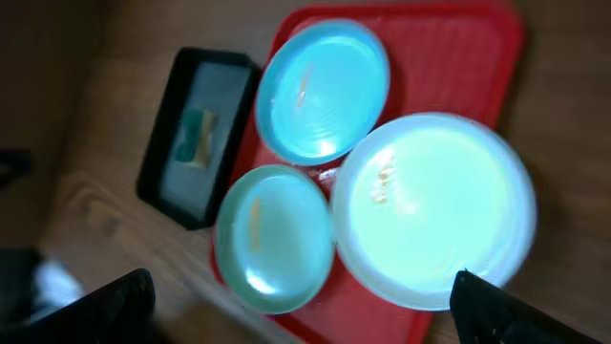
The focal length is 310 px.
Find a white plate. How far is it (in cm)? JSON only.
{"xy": [433, 197], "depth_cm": 31.5}
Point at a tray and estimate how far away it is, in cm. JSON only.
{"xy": [452, 42], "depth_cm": 33.2}
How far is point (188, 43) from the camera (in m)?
0.572
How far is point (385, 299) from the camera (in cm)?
31.4
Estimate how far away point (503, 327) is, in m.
0.071
